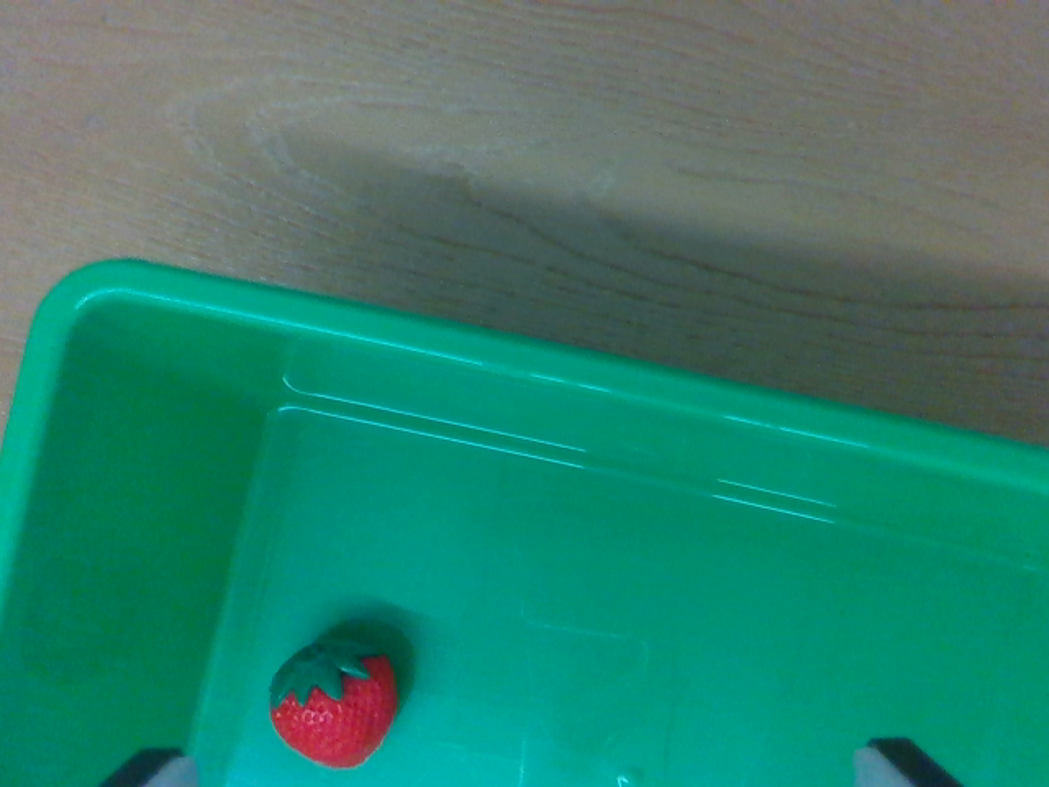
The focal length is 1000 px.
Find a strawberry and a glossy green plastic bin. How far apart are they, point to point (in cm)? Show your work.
Strawberry: at (333, 692), depth ≈ 35.6 cm
Glossy green plastic bin: at (635, 574), depth ≈ 39.5 cm
Difference in the image plane ≈ 11.6 cm
Depth difference = 39.5 - 35.6 = 3.9 cm
Total distance = √(difference in the image plane² + depth difference²) = √(11.6² + 3.9²) = 12.2 cm
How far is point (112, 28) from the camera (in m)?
0.416
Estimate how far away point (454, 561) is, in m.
0.398
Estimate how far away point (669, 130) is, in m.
0.404
